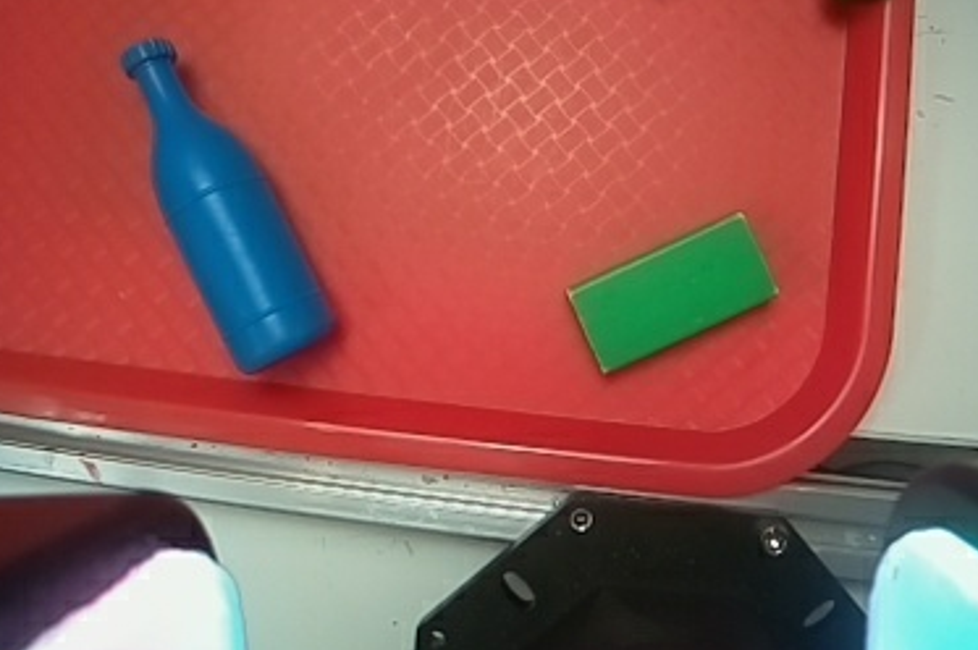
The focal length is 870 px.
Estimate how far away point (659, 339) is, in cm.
28.3
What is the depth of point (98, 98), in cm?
29.9
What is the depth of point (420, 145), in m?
0.296
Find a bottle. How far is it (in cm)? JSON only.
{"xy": [229, 224], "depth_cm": 26.8}
